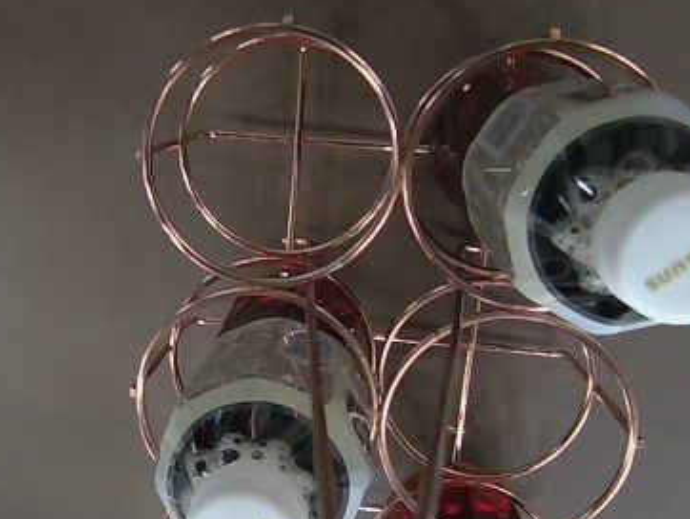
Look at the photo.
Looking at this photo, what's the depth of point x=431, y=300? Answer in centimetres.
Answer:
Roughly 42.5 centimeters from the viewpoint.
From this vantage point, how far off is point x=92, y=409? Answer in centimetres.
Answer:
Roughly 45.7 centimeters from the viewpoint.
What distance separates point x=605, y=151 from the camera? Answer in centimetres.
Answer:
The camera is 25.5 centimeters from point x=605, y=151.
